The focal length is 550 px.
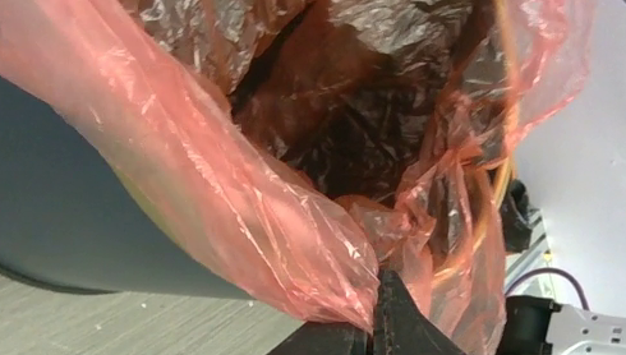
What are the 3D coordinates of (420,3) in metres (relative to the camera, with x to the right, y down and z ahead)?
(0.049, -0.079, 0.250)

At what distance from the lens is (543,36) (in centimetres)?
24.6

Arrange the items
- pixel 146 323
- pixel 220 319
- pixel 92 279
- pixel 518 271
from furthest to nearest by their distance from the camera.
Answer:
pixel 518 271
pixel 220 319
pixel 146 323
pixel 92 279

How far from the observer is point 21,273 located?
364 mm

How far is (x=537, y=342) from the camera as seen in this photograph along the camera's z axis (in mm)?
535

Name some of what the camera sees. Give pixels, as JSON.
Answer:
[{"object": "film", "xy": [157, 113]}]

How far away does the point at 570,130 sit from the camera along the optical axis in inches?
30.73

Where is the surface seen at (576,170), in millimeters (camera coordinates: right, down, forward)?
(398, -11, 793)

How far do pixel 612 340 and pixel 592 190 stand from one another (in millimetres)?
352

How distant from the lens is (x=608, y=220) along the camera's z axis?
0.783m

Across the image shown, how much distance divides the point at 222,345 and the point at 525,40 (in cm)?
34.1

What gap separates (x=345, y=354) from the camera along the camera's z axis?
0.081m

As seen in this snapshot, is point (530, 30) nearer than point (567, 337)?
Yes

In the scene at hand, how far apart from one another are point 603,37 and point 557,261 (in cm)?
36.4

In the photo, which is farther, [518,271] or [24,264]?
[518,271]

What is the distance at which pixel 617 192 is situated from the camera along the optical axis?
76.0 centimetres

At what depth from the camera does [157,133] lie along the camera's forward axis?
12.5 cm

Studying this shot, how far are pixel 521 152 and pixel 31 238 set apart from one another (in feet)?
2.389
